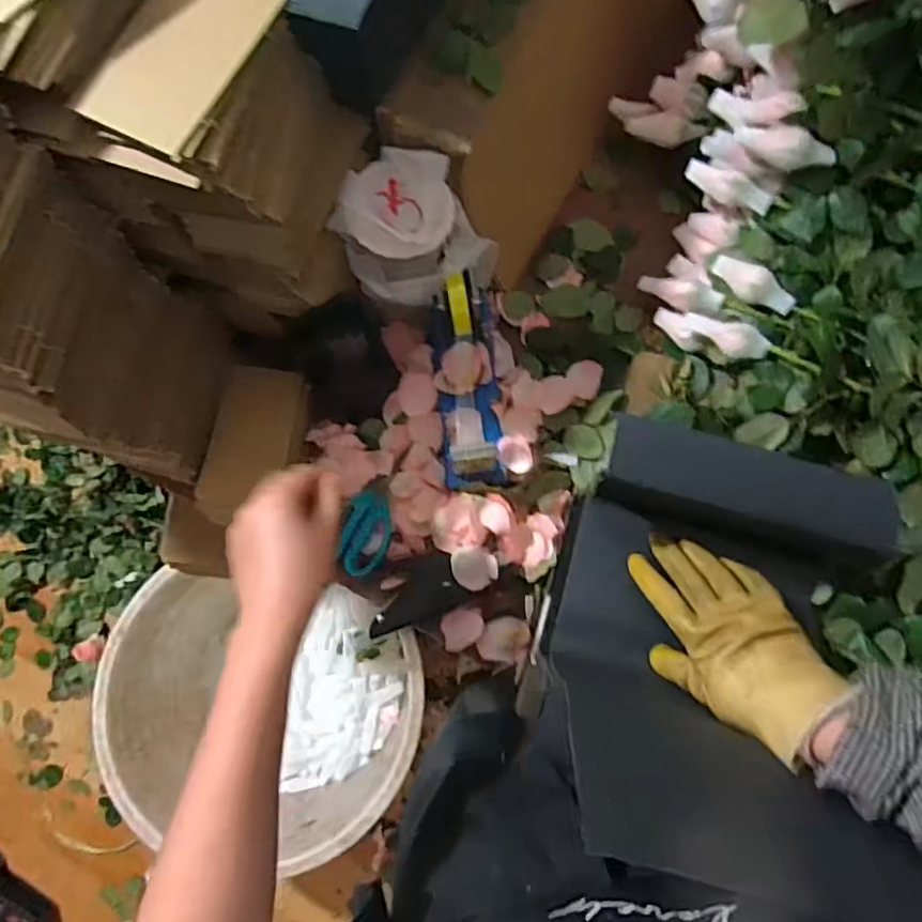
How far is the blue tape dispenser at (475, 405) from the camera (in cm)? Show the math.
Edges: (456, 274), (477, 483)
True span ≈ 20.3 cm
Span in the image = sqrt((477 - 456)^2 + (483 - 274)^2) = 210 px
Focal length ≈ 630 px
Depth = focal length * true span / span in the image = 630 * 20.3 / 210 = 60.9 cm
